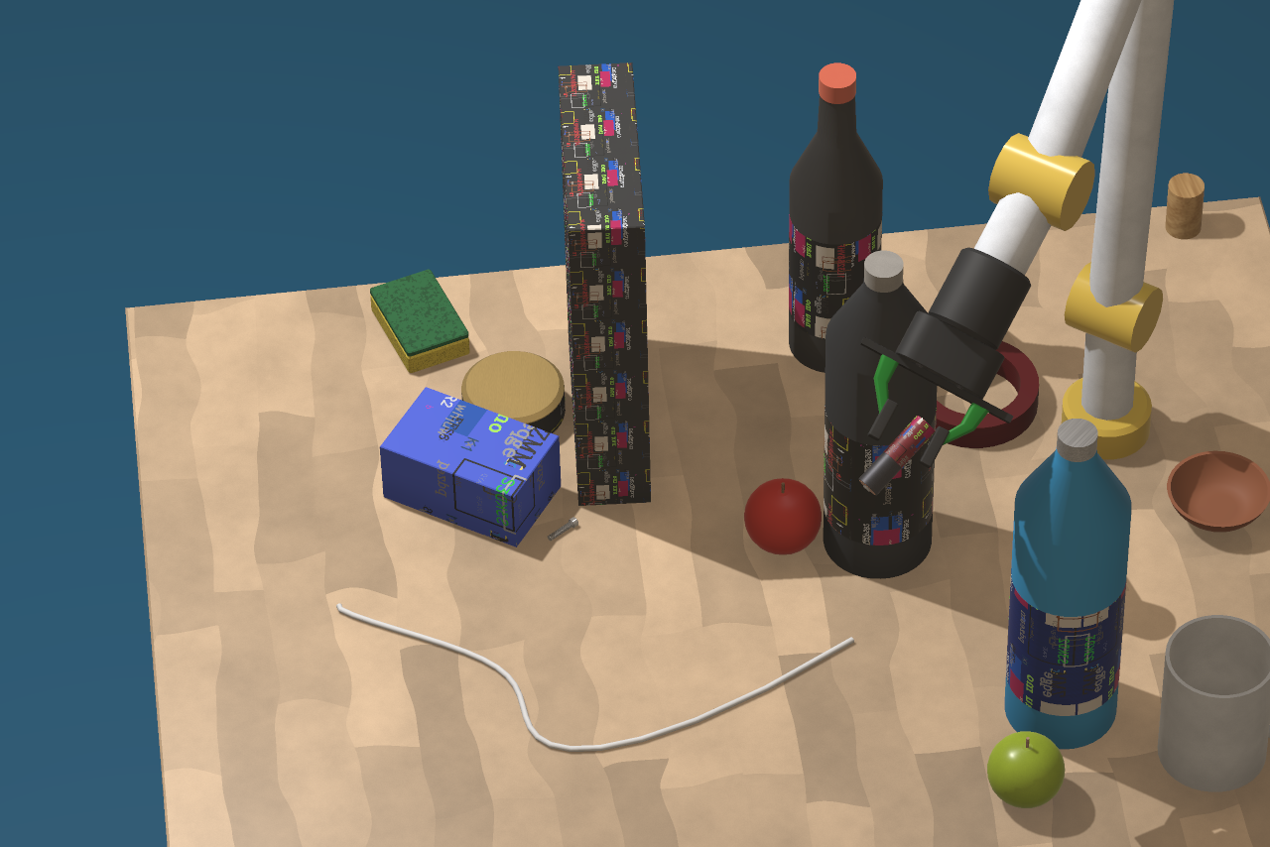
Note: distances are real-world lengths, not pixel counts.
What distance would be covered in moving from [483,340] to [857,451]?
432mm

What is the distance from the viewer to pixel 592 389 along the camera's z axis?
13.751 ft

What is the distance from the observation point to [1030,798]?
4.03 meters

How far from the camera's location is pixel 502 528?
425.0 cm

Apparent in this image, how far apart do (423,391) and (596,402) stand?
172 mm

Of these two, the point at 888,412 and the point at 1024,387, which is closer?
the point at 888,412

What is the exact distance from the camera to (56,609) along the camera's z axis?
198.30 inches

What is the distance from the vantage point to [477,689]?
4.16 metres

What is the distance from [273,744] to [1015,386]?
2.322 feet

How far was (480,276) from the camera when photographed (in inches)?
176.24

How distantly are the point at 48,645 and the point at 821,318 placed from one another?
1.01m

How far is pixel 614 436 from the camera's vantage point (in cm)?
423.2

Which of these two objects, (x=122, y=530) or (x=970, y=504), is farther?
(x=122, y=530)

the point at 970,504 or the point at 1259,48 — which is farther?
the point at 1259,48

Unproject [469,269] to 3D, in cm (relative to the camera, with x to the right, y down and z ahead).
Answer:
(-16.8, -15.7, 534.8)

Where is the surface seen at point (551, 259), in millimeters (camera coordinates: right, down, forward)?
(-85, -167, 5356)

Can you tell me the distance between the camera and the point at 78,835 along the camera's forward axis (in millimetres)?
4843
